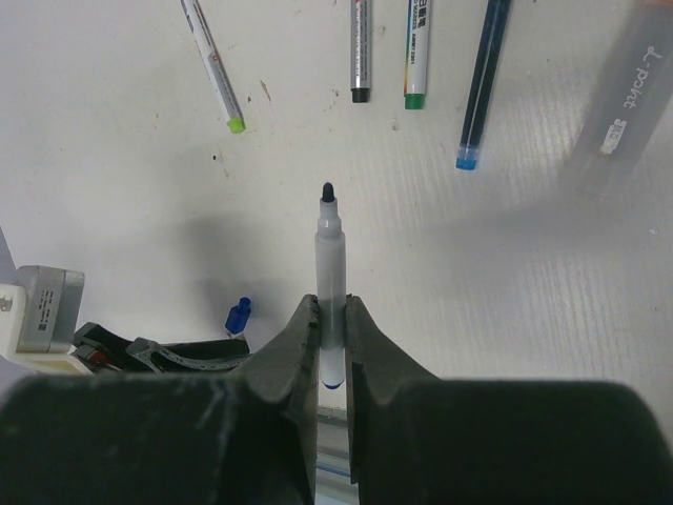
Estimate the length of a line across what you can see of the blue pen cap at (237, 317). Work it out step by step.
Real span: about 3.2 cm
Edge pixels: (231, 333), (246, 298)
Span in pixels = sqrt((246 - 231)^2 + (333 - 298)^2) = 38 px
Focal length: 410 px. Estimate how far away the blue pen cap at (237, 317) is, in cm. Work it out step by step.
Depth = focal length * real span / span in pixels = 410 * 3.2 / 38 = 34.5 cm
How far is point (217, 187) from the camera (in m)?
0.321
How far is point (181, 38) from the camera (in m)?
0.300
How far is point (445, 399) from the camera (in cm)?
3.3
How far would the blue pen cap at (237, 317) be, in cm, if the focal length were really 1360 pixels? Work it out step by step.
Depth = focal length * real span / span in pixels = 1360 * 3.2 / 38 = 114.5 cm
